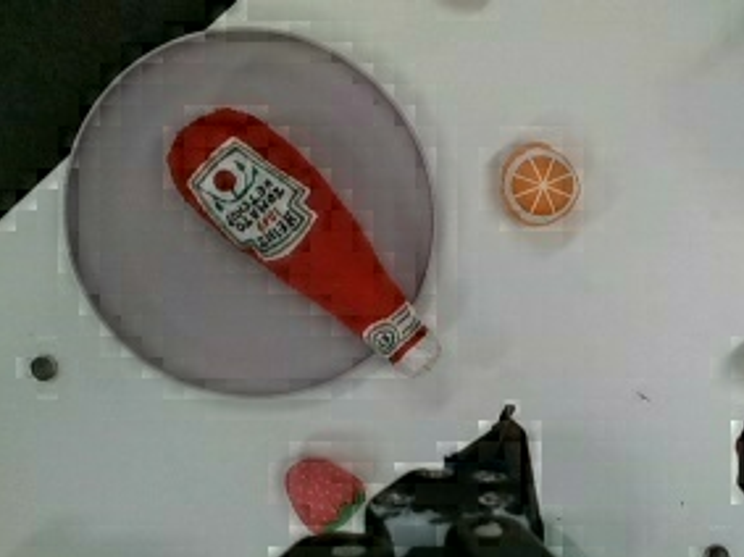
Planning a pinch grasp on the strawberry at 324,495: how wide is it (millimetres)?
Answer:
It's about 53 millimetres across.
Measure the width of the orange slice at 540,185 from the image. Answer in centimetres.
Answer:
About 5.3 centimetres.
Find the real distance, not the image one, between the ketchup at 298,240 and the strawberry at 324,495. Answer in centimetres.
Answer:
They're about 17.4 centimetres apart.
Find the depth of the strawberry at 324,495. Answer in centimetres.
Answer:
Estimated at 54.3 centimetres.
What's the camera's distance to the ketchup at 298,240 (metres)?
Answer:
Its depth is about 0.495 metres.
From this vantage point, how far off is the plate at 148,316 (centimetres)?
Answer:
Its depth is about 54.0 centimetres.
